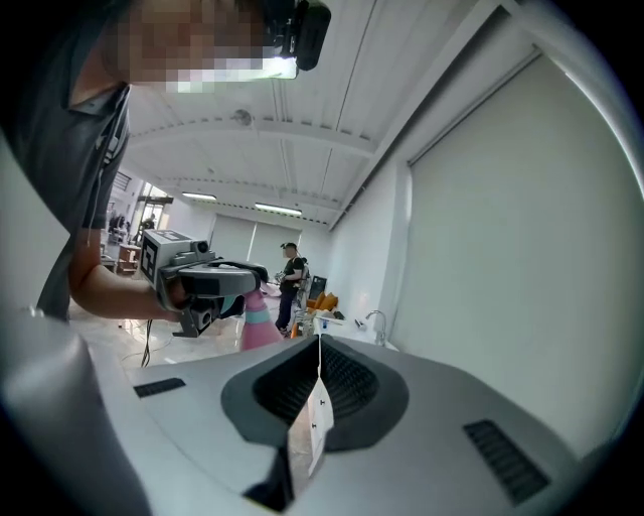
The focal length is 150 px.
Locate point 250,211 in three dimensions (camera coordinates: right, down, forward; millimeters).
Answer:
(-2274, -1455, 4320)

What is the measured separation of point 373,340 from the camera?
1.160 metres

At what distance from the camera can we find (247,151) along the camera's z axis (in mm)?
2028

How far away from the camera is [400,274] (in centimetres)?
129.6

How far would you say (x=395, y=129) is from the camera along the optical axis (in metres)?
1.144

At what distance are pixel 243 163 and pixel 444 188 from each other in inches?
121.09

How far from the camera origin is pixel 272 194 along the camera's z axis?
3.253 metres

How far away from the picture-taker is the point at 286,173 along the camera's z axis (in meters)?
2.575

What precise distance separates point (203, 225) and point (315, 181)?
3990mm

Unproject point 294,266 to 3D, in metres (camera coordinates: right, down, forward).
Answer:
(-0.542, 0.151, 2.763)

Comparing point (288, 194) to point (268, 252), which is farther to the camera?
point (268, 252)

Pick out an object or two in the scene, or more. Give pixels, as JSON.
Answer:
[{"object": "pink bottle", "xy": [260, 326]}, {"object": "thin white scrap", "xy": [310, 428]}]

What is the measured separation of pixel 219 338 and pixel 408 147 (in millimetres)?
3317

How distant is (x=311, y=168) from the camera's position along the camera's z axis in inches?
93.02

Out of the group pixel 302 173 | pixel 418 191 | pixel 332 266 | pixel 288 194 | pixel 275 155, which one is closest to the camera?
pixel 418 191

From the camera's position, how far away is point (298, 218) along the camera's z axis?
4.512 m

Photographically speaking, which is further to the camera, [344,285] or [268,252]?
[268,252]

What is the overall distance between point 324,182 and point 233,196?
2512 mm
